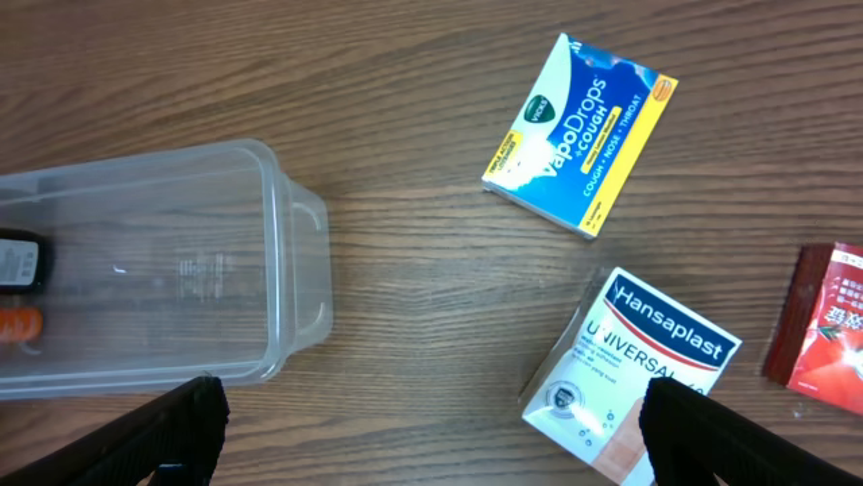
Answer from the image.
For this image, determine the depth of the bottle @ (22,243). Answer in inches. Answer: 13.8 inches
sideways offset the bottle @ (22,243) vs gripper
Answer in inches. Answer: left 13.0 inches
